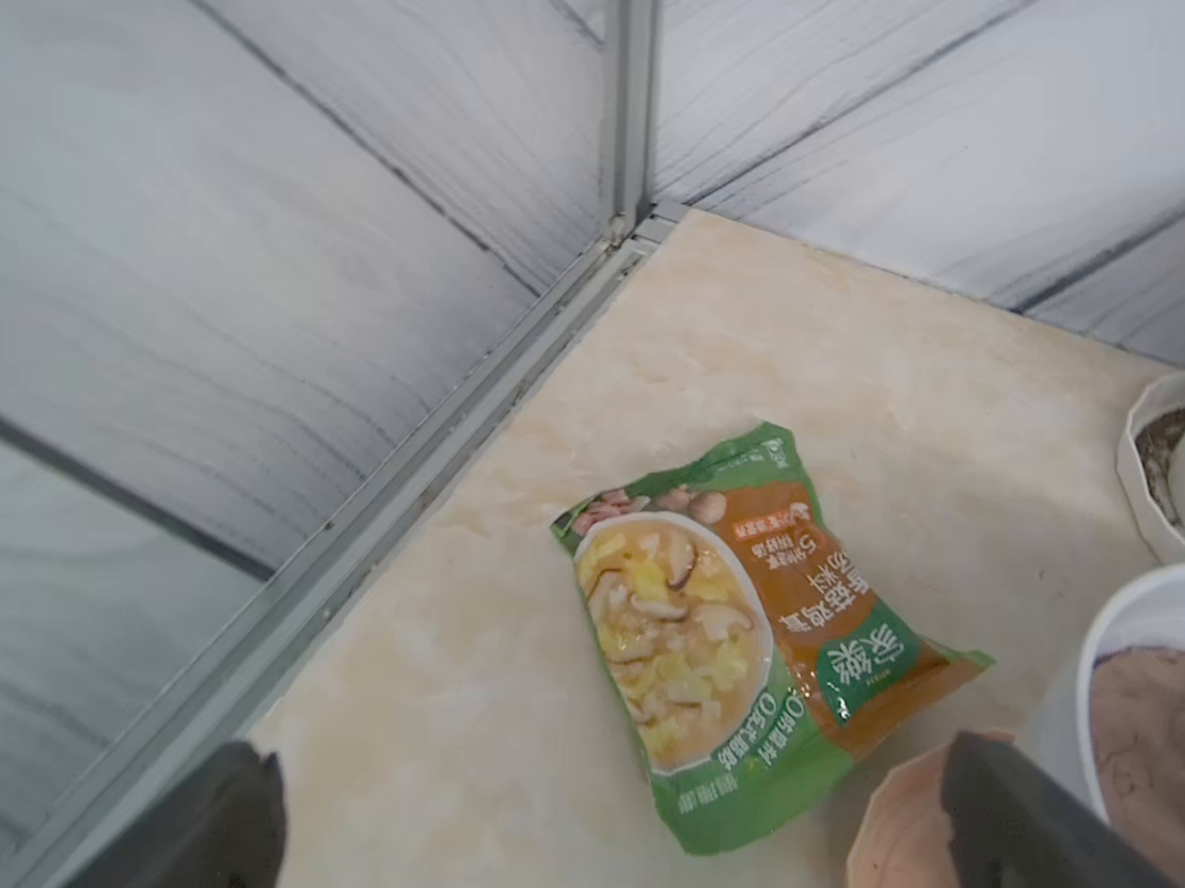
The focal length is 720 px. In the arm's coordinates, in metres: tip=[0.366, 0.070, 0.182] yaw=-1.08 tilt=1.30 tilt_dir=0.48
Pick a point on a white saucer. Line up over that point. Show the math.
White saucer: pixel (1150, 452)
Going straight down, the gripper lands: below the picture
Offset right in the picture ≈ 0.293 m
Offset up in the picture ≈ 0.204 m
Picture right, in the arm's axes = (cos(yaw), sin(yaw)) = (cos(-1.08), sin(-1.08)) = (0.471, -0.882)
Picture up, in the arm's axes = (-sin(yaw), cos(yaw)) = (0.882, 0.471)
Move = offset right × picture right + offset up × picture up = 0.293 × (0.471, -0.882) + 0.204 × (0.882, 0.471) = (0.318, -0.162) m
New position = tip + move = (0.366, 0.070) + (0.318, -0.162) = (0.684, -0.092) m
Length of the move = √(0.318² + (-0.162)²) = 0.357 m
Lined up to begin with (within 0.02 m)? 0.357 ≥ 0.02, so no
